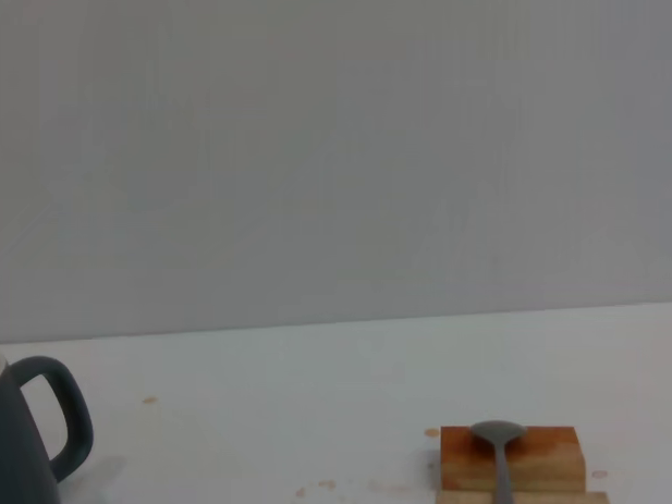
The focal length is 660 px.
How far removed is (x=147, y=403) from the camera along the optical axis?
1.317 ft

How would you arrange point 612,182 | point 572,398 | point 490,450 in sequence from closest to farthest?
point 490,450, point 572,398, point 612,182

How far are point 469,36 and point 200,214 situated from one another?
223 millimetres

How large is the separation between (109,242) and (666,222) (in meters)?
0.399

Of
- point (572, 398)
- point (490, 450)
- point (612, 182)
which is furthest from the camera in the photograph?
point (612, 182)

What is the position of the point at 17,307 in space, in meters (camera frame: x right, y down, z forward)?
(-0.249, 0.044, 0.526)

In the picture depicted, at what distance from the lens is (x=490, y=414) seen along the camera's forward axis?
35.0 cm

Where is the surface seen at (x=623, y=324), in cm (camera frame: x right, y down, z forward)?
(19.5, 5.0, 44.9)

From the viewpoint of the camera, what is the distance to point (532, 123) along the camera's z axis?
44.0cm

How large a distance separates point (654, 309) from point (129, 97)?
0.396 m

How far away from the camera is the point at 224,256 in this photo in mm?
491

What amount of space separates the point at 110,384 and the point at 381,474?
0.697ft

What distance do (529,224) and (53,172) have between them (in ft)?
1.123

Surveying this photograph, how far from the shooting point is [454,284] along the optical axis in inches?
19.07

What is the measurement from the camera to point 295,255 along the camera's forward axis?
19.13 inches

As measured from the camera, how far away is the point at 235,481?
0.311 metres

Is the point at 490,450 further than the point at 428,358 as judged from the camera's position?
No

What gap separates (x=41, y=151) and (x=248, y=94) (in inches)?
6.22

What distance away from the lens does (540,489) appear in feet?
0.889

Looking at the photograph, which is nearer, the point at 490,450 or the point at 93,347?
the point at 490,450

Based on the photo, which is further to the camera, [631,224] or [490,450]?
[631,224]

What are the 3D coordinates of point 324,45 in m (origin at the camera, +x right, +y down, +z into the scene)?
(-0.008, -0.135, 0.431)

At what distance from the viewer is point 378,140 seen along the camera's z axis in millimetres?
451
